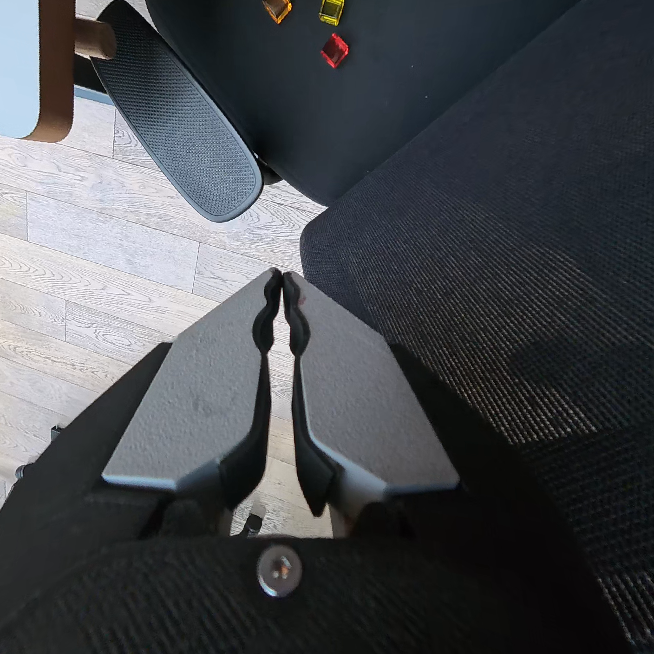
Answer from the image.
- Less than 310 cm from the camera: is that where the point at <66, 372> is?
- Yes.
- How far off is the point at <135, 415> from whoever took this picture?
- 7.3 cm.
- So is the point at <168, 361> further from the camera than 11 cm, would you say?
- No.
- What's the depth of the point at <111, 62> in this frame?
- 35.3 cm.
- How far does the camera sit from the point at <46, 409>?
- 137.6 cm.
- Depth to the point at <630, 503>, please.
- 10.5 cm.
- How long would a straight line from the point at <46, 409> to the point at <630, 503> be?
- 176.7 cm.
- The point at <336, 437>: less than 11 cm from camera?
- Yes.
